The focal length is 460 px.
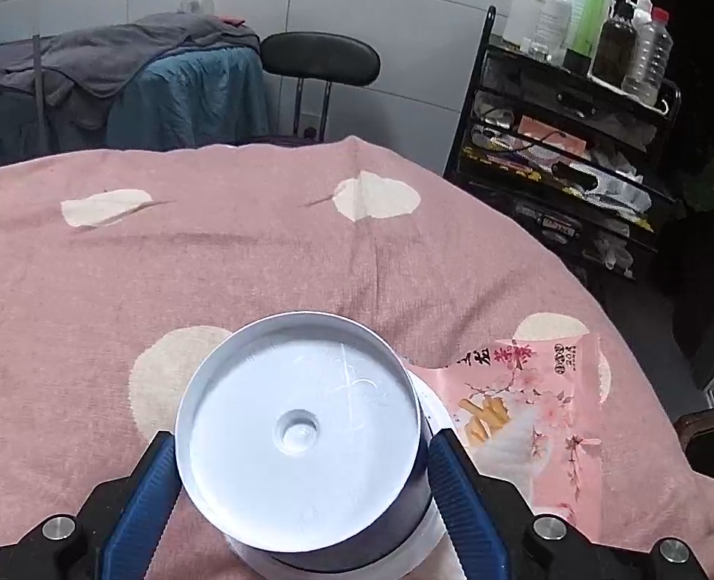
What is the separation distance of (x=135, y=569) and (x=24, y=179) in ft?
1.26

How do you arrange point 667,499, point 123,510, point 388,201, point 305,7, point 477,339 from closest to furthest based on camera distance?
1. point 123,510
2. point 667,499
3. point 477,339
4. point 388,201
5. point 305,7

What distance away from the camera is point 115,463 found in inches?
6.54

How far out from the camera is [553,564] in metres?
0.06

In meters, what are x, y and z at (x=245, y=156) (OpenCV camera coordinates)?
(-0.092, -0.113, 0.368)

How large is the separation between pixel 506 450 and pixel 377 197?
19.7 centimetres

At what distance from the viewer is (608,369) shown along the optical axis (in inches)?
9.37

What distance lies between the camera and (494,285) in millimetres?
268

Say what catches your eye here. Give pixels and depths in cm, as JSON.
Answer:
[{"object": "pink dotted blanket", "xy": [6, 342], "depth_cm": 19.4}, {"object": "white plastic cup", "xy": [298, 432], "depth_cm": 10.8}]

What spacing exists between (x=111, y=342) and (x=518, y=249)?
0.878ft

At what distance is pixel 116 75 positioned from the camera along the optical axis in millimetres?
666

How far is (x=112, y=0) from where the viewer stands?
3.870ft

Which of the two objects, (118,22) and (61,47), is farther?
(118,22)

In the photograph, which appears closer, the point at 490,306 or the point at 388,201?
the point at 490,306

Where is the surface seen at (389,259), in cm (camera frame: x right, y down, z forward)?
(2.0, -1.8, 27.2)

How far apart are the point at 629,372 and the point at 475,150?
17.85 inches

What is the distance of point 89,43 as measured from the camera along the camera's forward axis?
70.3 cm

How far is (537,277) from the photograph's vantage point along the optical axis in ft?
0.94
